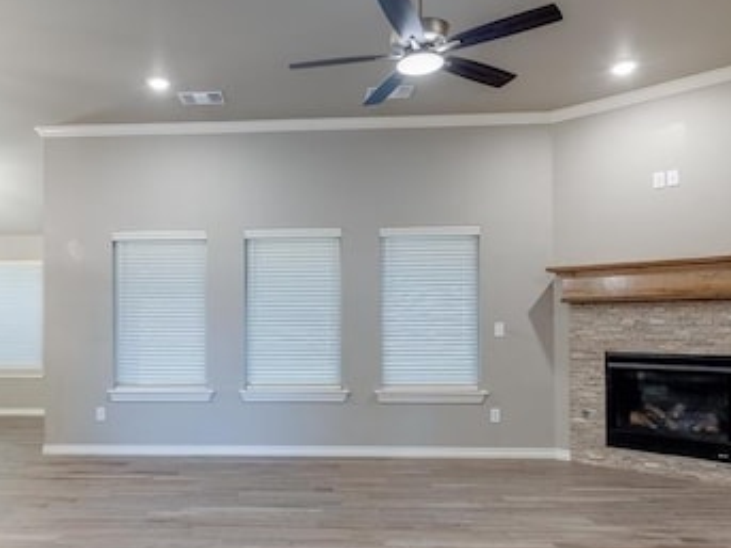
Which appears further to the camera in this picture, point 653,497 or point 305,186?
point 305,186

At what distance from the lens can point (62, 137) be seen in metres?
5.62

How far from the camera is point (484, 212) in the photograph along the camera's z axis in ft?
19.8

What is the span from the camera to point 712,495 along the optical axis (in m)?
4.82

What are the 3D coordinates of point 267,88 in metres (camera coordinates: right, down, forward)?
(-0.83, -1.48, 5.03)

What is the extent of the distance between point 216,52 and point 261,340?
2616 mm

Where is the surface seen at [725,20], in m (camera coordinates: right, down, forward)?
(2.21, -1.59, 4.54)

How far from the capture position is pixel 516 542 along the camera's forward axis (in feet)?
11.9

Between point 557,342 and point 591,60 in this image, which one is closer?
point 591,60

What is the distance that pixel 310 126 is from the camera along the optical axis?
5905 millimetres

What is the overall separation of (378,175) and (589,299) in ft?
7.01

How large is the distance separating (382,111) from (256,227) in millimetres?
1533

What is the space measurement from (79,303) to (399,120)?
346 centimetres

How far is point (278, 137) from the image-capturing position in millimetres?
5890

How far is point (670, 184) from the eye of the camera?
5592 millimetres

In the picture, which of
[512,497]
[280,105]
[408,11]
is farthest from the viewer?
[280,105]

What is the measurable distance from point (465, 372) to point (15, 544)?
4.05 m

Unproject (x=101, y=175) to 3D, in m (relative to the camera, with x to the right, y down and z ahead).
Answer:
(-2.55, -0.94, 5.64)

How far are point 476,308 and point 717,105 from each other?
2.36m

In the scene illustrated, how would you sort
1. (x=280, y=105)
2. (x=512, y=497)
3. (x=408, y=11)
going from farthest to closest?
(x=280, y=105), (x=512, y=497), (x=408, y=11)

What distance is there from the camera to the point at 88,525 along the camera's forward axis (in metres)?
3.51

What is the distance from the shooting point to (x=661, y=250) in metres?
5.57
